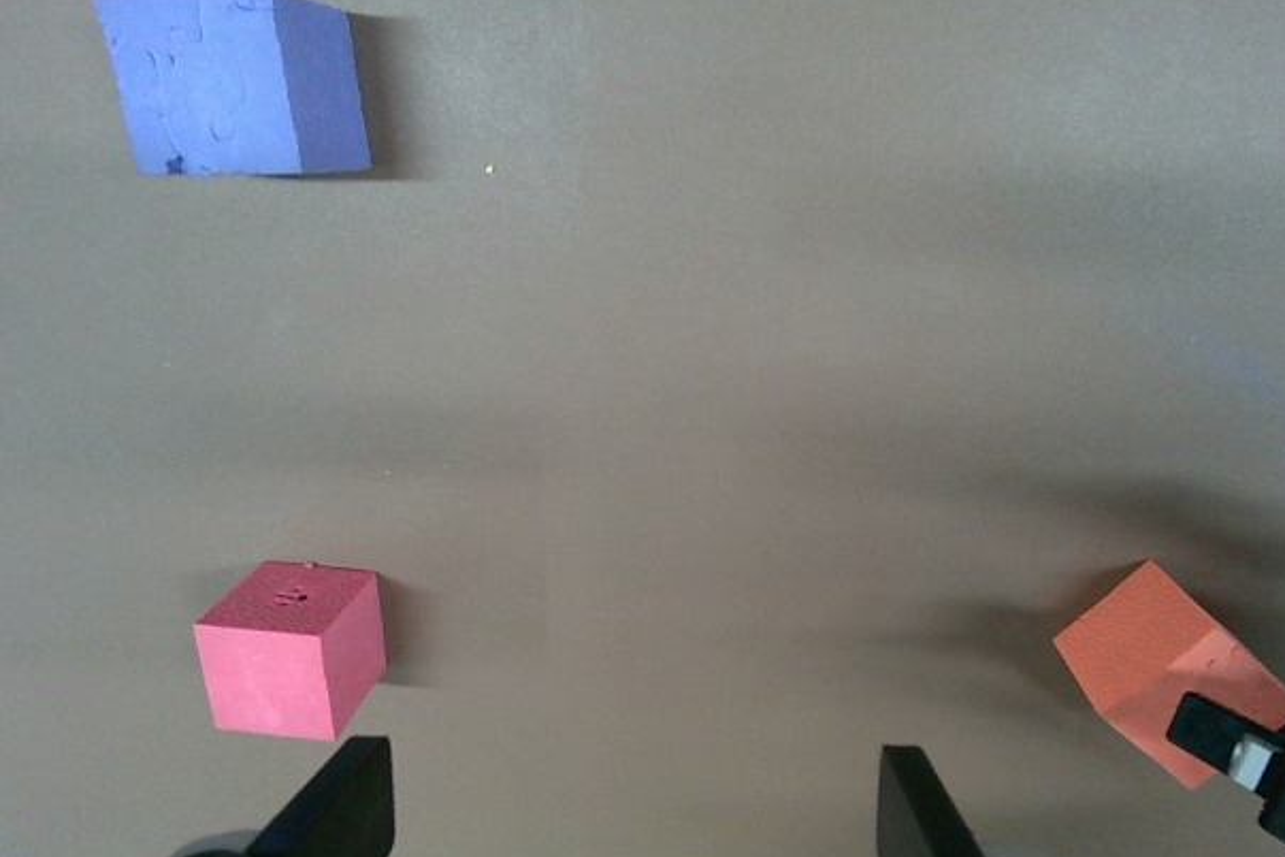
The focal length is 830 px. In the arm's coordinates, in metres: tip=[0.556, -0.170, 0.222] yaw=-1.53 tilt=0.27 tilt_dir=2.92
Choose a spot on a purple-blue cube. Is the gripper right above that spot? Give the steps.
Purple-blue cube: pixel (224, 79)
Spot straight below the gripper: (700, 443)
Offset right in the picture ≈ -0.157 m
Offset up in the picture ≈ 0.150 m
Picture right, in the arm's axes = (cos(yaw), sin(yaw)) = (cos(-1.53), sin(-1.53)) = (0.041, -0.999)
Picture up, in the arm's axes = (-sin(yaw), cos(yaw)) = (0.999, 0.041)
Move = offset right × picture right + offset up × picture up = -0.157 × (0.041, -0.999) + 0.150 × (0.999, 0.041) = (0.143, 0.163) m
Goal = tip + move = (0.556, -0.170) + (0.143, 0.163) = (0.699, -0.007) m
Length of the move = √(0.143² + 0.163²) = 0.217 m
Lined up (within 0.02 m)? 0.217 ≥ 0.02, so no
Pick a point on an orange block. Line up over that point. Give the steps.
Orange block: pixel (1162, 661)
Spot straight below the gripper: (700, 443)
Offset right in the picture ≈ 0.194 m
Offset up in the picture ≈ -0.077 m
Picture right, in the arm's axes = (cos(yaw), sin(yaw)) = (cos(-1.53), sin(-1.53)) = (0.041, -0.999)
Picture up, in the arm's axes = (-sin(yaw), cos(yaw)) = (0.999, 0.041)
Move = offset right × picture right + offset up × picture up = 0.194 × (0.041, -0.999) + (-0.077) × (0.999, 0.041) = (-0.069, -0.197) m
Goal = tip + move = (0.556, -0.170) + (-0.069, -0.197) = (0.487, -0.367) m
Length of the move = √((-0.069)² + (-0.197)²) = 0.209 m
Lined up before the move (within 0.02 m)? 0.209 ≥ 0.02, so no
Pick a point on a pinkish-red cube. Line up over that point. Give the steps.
Pinkish-red cube: pixel (293, 649)
Spot straight below the gripper: (700, 443)
Offset right in the picture ≈ -0.181 m
Offset up in the picture ≈ -0.081 m
Picture right, in the arm's axes = (cos(yaw), sin(yaw)) = (cos(-1.53), sin(-1.53)) = (0.041, -0.999)
Picture up, in the arm's axes = (-sin(yaw), cos(yaw)) = (0.999, 0.041)
Move = offset right × picture right + offset up × picture up = -0.181 × (0.041, -0.999) + (-0.081) × (0.999, 0.041) = (-0.088, 0.177) m
Goal = tip + move = (0.556, -0.170) + (-0.088, 0.177) = (0.468, 0.007) m
Length of the move = √((-0.088)² + 0.177²) = 0.198 m
Lined up before the move (within 0.02 m)? 0.198 ≥ 0.02, so no
